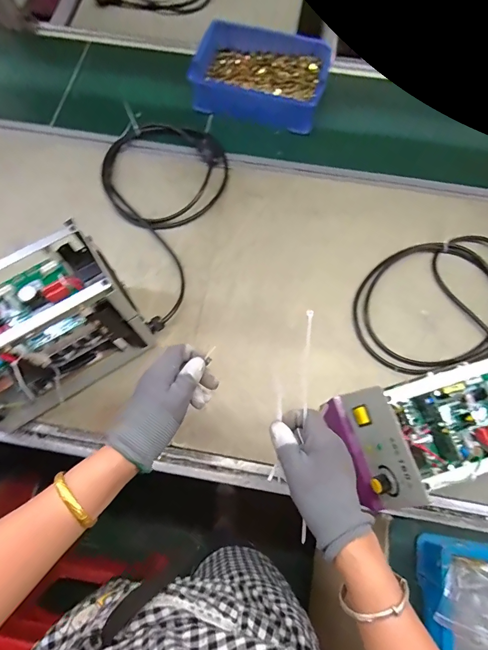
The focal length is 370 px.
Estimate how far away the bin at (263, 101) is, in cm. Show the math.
Opposite edges: (192, 60), (324, 90)
Real size ≈ 32.0 cm
Size in pixels = √((324 − 192)² + (90 − 60)²) = 135 px
Distance = focal length × real size / size in pixels = 370 × 32.0 / 135 = 87.7 cm
